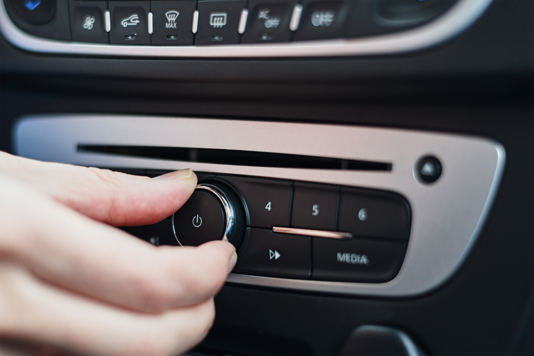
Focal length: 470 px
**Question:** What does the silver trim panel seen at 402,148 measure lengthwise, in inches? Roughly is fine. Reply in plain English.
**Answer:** The span of the silver trim panel seen at 402,148 along its longest direction is 7 inches.

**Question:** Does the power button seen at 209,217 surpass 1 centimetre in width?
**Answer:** Yes.

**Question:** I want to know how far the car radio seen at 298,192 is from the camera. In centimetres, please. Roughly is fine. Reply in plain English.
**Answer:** The camera is separated from the car radio seen at 298,192 by 18 centimetres.

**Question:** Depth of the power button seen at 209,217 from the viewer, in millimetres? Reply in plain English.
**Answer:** In this image, the depth of the power button seen at 209,217 is roughly 176 millimetres.

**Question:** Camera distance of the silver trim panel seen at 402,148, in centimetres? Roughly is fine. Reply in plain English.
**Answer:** The estimated depth of the silver trim panel seen at 402,148 from the camera is 17 centimetres.

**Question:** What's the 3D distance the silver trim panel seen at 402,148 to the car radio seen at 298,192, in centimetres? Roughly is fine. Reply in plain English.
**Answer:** The Euclidean distance from the silver trim panel seen at 402,148 to the car radio seen at 298,192 measures 4 centimetres.

